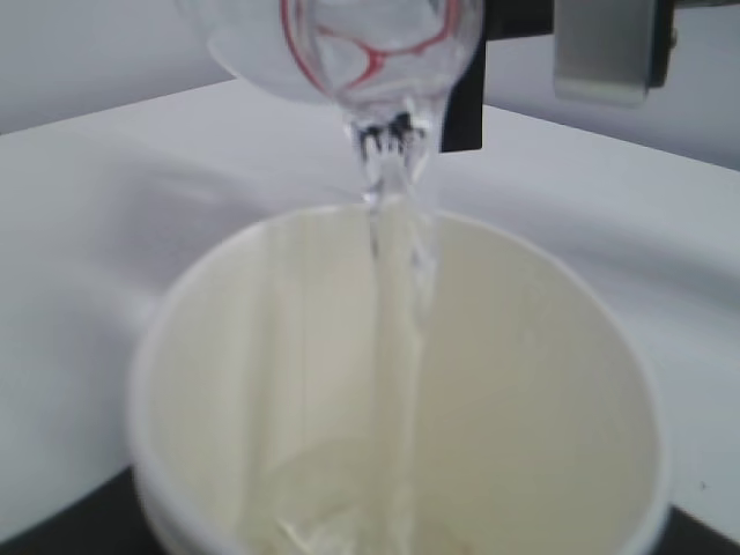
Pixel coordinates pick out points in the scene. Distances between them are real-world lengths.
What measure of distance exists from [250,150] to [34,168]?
0.445 ft

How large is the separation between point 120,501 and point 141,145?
357 mm

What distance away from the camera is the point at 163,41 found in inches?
19.44

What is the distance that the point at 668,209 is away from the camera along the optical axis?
1.379 feet

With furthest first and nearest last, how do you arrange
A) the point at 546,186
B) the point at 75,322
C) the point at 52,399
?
1. the point at 546,186
2. the point at 75,322
3. the point at 52,399

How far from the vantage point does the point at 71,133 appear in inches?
15.34

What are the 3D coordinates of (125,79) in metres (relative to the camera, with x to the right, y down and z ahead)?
(-0.201, -0.147, 0.471)

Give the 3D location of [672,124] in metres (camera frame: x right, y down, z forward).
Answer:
(0.286, -0.127, 0.543)

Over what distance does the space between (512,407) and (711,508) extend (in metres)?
0.12

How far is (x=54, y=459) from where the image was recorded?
0.17 meters

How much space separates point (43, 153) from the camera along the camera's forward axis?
0.35 m

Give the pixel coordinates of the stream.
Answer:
(393, 348)

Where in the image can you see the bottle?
(348, 47)

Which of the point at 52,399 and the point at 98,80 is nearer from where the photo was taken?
the point at 52,399

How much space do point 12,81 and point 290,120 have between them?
0.20m

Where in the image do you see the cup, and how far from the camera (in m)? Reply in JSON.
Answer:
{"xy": [232, 383], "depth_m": 0.100}

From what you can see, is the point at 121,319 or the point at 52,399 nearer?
the point at 52,399

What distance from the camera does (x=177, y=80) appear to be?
523 millimetres

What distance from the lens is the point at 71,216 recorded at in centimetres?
29.2

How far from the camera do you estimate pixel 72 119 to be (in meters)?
0.41
